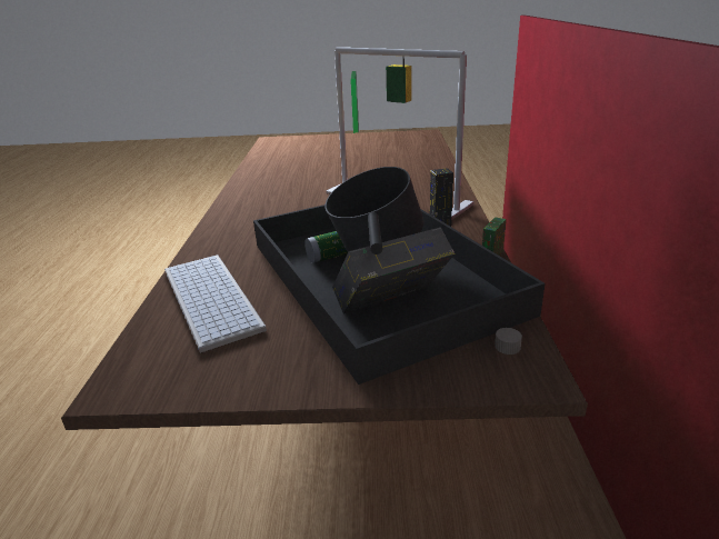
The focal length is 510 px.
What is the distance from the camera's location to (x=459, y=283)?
3.690 feet

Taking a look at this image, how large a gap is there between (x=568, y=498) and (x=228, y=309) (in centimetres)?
115.7

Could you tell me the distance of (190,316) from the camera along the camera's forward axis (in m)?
1.04

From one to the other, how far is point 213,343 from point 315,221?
0.52 metres

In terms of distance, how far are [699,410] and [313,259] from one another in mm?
874

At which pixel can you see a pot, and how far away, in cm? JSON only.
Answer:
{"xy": [371, 198], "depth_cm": 124.2}

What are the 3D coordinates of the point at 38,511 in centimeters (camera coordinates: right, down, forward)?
(-96.3, 72.4, 156.5)

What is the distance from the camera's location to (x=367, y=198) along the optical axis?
48.81 inches

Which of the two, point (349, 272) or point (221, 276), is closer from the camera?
point (349, 272)

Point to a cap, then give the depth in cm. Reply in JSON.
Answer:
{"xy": [508, 340], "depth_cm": 90.7}

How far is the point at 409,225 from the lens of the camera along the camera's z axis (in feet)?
3.60

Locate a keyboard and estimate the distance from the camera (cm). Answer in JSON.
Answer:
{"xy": [212, 303], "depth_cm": 107.2}

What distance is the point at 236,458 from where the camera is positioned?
67.12 inches

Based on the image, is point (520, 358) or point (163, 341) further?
point (163, 341)

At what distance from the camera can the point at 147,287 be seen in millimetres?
2707

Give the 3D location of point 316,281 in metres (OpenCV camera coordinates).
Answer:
(-0.099, 0.027, 1.161)

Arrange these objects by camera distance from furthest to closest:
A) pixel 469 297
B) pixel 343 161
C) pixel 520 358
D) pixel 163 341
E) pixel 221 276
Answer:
1. pixel 343 161
2. pixel 221 276
3. pixel 469 297
4. pixel 163 341
5. pixel 520 358

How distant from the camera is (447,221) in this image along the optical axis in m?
1.32

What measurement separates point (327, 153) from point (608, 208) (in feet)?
3.57

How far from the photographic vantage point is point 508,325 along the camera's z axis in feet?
3.21

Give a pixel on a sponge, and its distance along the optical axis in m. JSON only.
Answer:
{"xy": [399, 83], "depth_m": 1.408}
